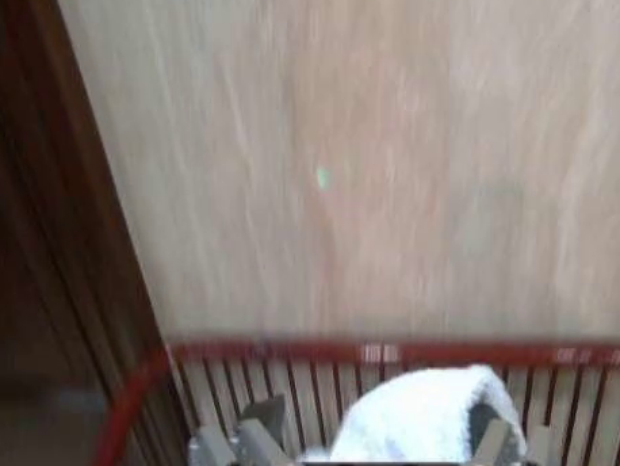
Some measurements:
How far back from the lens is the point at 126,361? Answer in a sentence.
Relative to the camera, the point at 126,361 sits at a depth of 35 cm.
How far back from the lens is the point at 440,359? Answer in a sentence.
Relative to the camera, the point at 440,359 sits at a depth of 30 cm.
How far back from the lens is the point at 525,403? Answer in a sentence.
Relative to the camera, the point at 525,403 sits at a depth of 29 cm.
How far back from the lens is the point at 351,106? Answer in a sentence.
Relative to the camera, the point at 351,106 sits at a depth of 26 cm.
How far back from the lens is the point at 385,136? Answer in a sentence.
Relative to the camera, the point at 385,136 sits at a depth of 26 cm.
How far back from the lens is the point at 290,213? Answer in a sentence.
Relative to the camera, the point at 290,213 sits at a depth of 30 cm.
